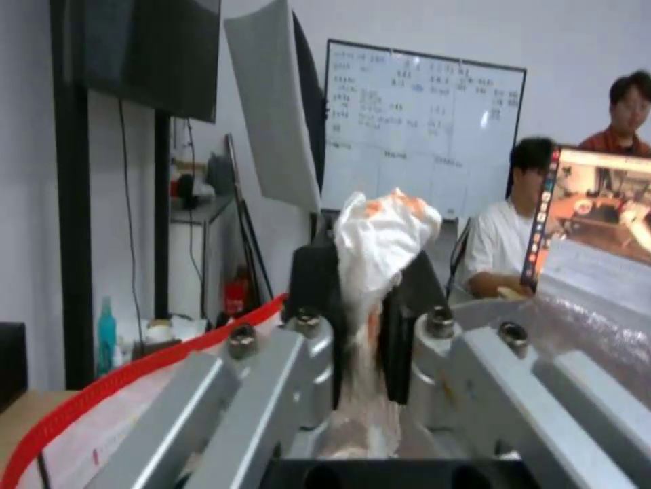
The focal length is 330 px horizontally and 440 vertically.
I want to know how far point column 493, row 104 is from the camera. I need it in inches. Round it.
114 in or so.

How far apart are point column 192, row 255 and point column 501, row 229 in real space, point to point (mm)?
roughly 1726 mm

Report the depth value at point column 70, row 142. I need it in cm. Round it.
About 65 cm from the camera.

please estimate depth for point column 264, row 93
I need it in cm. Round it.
150 cm or so.

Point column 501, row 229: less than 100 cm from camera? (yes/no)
no

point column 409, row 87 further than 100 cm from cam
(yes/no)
yes

